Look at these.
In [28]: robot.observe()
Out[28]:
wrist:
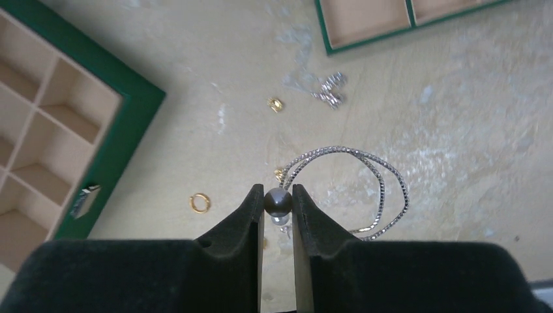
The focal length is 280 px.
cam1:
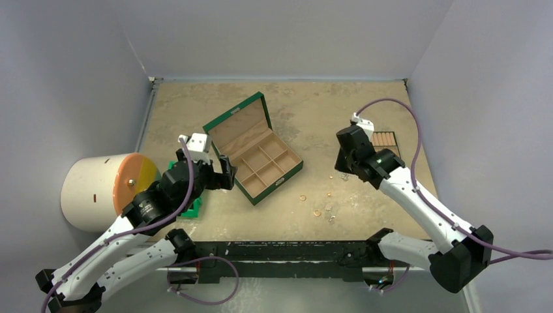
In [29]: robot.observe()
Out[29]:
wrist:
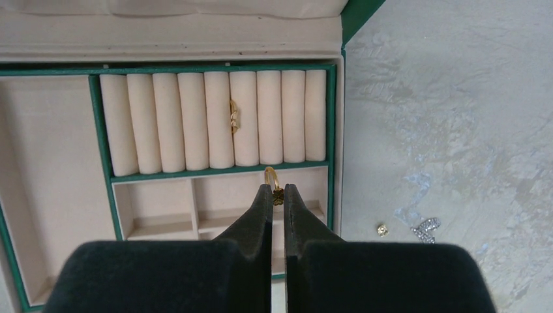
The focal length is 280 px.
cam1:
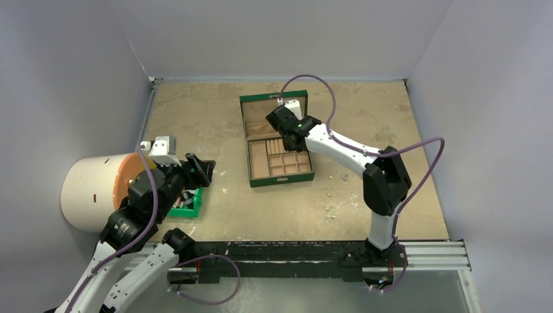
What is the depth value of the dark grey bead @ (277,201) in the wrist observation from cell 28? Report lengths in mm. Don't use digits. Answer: one hundred twenty-four millimetres
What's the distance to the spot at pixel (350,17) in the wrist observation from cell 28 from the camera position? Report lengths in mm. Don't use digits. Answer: two hundred forty millimetres
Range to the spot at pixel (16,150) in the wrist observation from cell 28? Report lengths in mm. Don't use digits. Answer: two hundred seventy-one millimetres
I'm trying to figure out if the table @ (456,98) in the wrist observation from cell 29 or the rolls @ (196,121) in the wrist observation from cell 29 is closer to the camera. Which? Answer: the rolls
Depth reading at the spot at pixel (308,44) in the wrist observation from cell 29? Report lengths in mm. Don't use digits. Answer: one hundred seventy-six millimetres
